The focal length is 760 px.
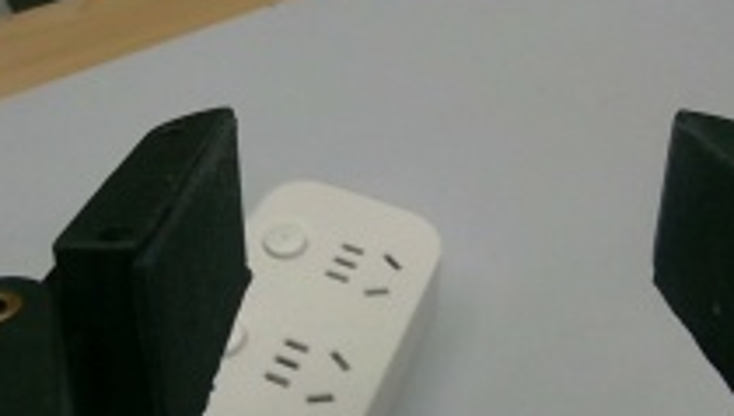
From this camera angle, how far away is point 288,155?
1.117 ft

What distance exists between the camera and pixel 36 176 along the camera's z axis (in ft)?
1.077

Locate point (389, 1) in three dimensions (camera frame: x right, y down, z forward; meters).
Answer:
(0.013, -0.117, 0.429)

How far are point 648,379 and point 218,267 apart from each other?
0.209 metres

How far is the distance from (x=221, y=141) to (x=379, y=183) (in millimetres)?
230

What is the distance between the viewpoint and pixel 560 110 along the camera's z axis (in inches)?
14.44

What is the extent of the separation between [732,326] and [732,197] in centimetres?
1.6

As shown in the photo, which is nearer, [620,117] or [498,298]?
[498,298]

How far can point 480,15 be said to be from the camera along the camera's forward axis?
424mm

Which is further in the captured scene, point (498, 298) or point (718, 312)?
point (498, 298)

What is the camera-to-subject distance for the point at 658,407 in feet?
0.838

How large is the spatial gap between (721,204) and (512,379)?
18.0 centimetres

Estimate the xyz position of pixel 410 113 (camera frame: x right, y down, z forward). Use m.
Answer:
(0.021, -0.045, 0.363)

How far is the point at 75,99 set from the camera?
0.364 meters

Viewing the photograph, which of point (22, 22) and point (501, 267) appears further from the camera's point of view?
point (22, 22)

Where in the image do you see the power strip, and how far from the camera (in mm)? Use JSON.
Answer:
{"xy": [312, 372], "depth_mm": 226}

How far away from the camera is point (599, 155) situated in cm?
34.5

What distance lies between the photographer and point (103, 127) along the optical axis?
35.1 centimetres
